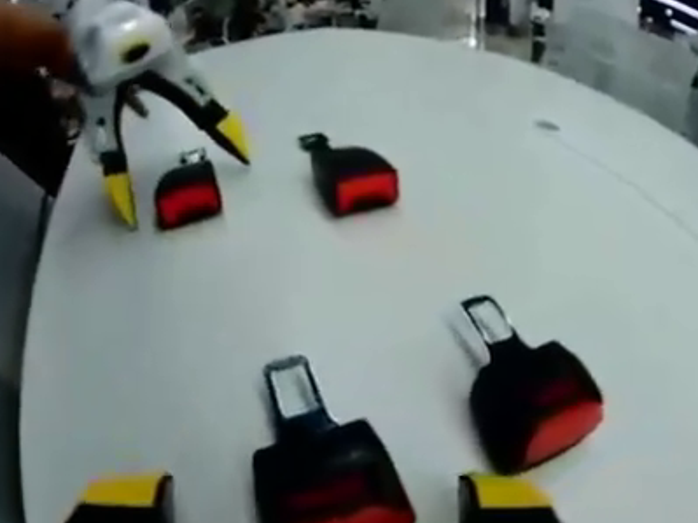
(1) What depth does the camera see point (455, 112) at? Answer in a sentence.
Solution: From the viewpoint of this photo, point (455, 112) is 453 millimetres away.
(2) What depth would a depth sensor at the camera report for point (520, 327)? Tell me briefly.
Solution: The photo places point (520, 327) at a depth of 182 millimetres.
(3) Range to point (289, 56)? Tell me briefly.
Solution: The photo places point (289, 56) at a depth of 854 millimetres.
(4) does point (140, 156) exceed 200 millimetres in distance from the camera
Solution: yes
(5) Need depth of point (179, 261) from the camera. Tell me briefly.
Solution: The depth of point (179, 261) is 228 millimetres.
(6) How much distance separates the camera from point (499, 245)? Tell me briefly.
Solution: The camera sees point (499, 245) at a depth of 235 millimetres.
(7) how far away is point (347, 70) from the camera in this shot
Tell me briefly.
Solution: Measured from the camera, point (347, 70) is 663 millimetres away.
